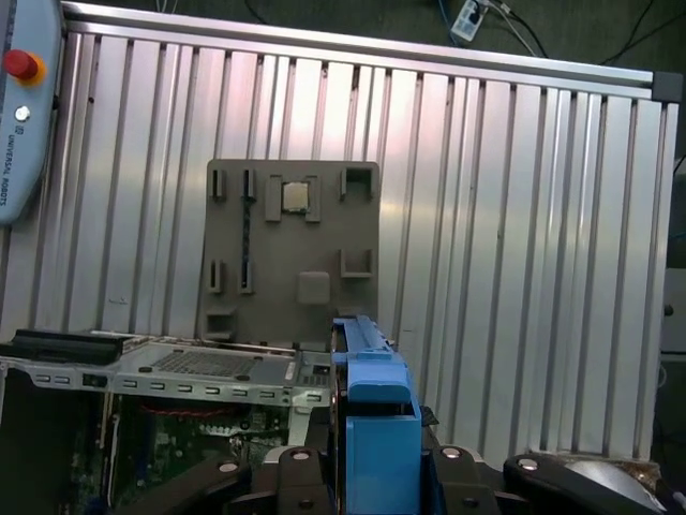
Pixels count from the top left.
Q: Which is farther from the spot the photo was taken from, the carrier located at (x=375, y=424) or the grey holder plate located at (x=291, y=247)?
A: the grey holder plate
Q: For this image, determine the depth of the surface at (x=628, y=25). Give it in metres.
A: 1.420 metres
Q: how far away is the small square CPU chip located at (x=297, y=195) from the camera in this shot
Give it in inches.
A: 19.8 inches
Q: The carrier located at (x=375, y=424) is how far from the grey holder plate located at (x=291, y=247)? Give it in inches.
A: 15.9 inches
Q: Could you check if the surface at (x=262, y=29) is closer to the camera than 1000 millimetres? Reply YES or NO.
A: YES
